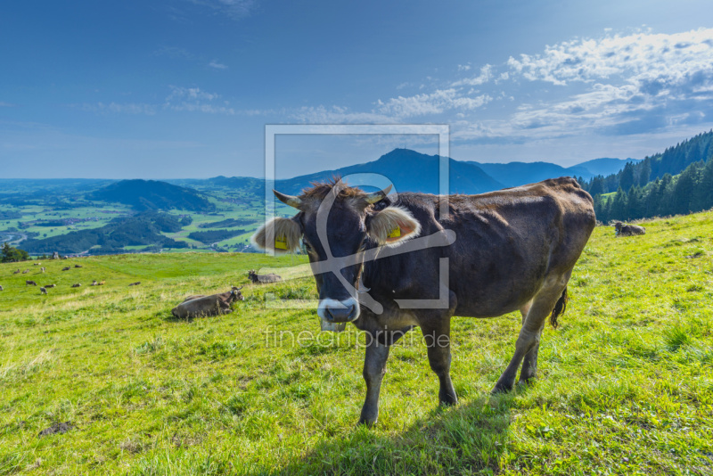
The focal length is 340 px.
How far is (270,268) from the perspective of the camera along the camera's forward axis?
111ft

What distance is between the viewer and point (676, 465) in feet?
9.20

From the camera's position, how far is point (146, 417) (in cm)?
641

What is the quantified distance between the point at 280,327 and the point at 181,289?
66.5ft

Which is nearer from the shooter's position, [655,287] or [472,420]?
[472,420]

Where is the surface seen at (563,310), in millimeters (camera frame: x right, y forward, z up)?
(4067, 6695, -1426)

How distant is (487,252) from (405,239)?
49.8 inches

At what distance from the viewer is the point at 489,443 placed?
3.50 metres

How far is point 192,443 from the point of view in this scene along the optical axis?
5.32 meters

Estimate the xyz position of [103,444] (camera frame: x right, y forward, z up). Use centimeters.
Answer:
(-410, 554, -335)

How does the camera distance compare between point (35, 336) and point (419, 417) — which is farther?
point (35, 336)

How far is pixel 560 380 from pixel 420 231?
292cm

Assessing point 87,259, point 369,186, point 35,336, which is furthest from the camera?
point 87,259

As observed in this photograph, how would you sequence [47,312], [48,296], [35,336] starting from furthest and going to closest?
[48,296]
[47,312]
[35,336]

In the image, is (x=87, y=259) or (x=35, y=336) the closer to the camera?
(x=35, y=336)

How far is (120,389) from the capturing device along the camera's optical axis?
7793 millimetres

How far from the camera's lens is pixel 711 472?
2.68 m

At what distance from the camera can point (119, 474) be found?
4160mm

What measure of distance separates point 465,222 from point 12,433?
8.86 m

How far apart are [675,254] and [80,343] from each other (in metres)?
22.1

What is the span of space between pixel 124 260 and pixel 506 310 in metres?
67.0

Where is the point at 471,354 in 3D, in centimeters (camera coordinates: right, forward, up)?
(249, 735, -251)

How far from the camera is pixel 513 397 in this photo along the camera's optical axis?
4711 mm
